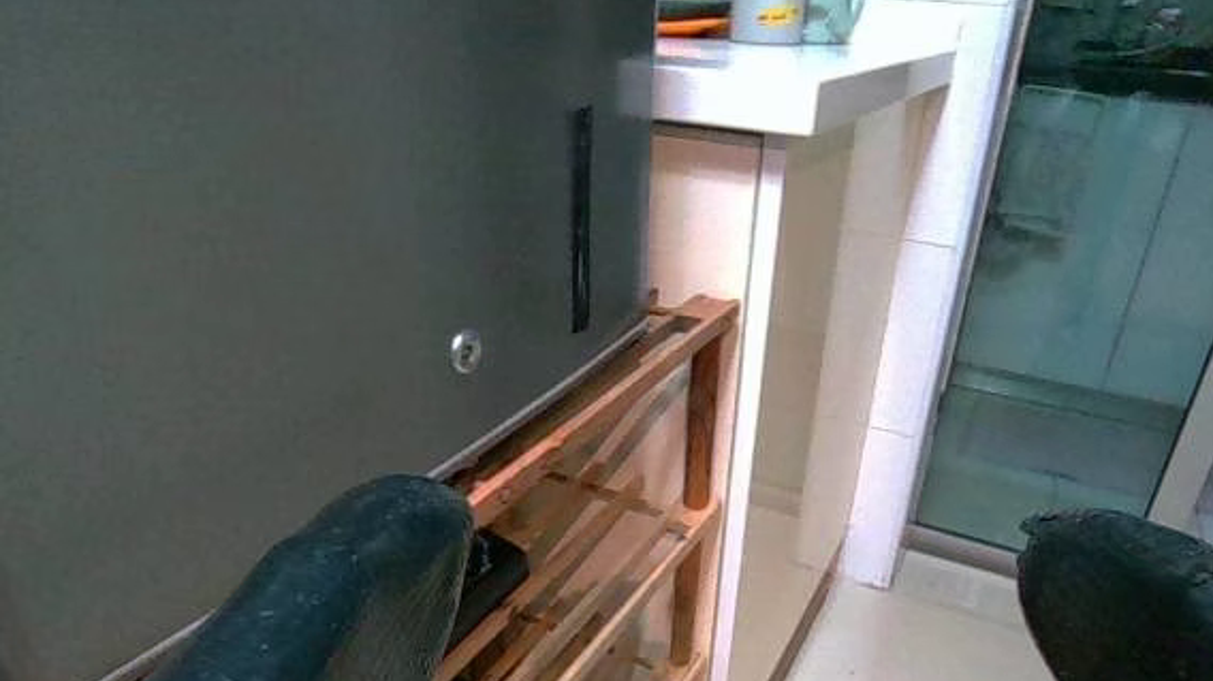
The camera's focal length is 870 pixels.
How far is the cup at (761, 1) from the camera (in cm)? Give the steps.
Actual size ≈ 7.4 cm
Endpoints: (734, 0), (804, 4)
Size in pixels = √((804 − 734)² + (4 − 0)²) = 70 px
Distance = focal length × actual size ÷ size in pixels = 870 × 7.4 ÷ 70 = 92.0 cm
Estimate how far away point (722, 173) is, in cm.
62.8
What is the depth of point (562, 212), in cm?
46.2
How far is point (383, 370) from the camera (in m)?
0.362
